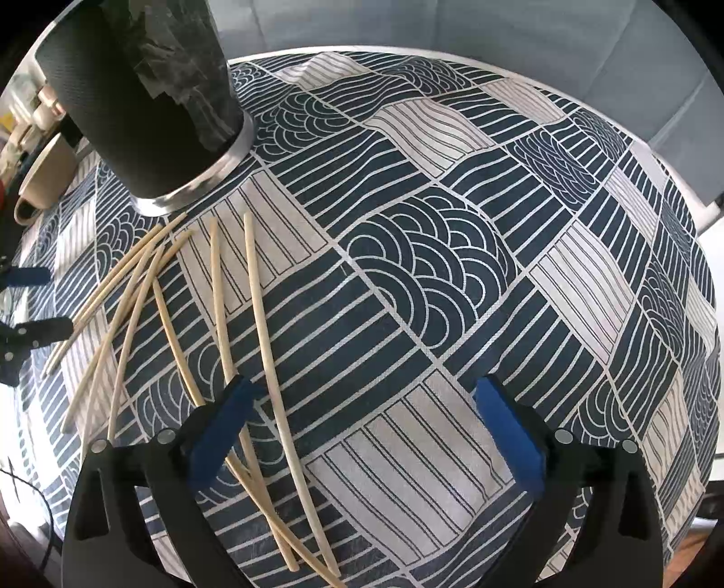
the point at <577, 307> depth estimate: 0.12 m
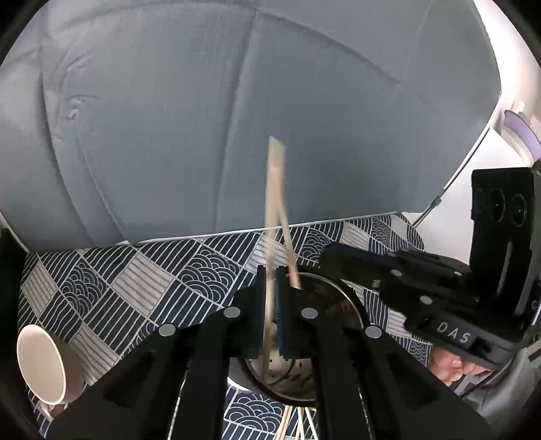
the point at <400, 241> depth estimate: 0.50 m
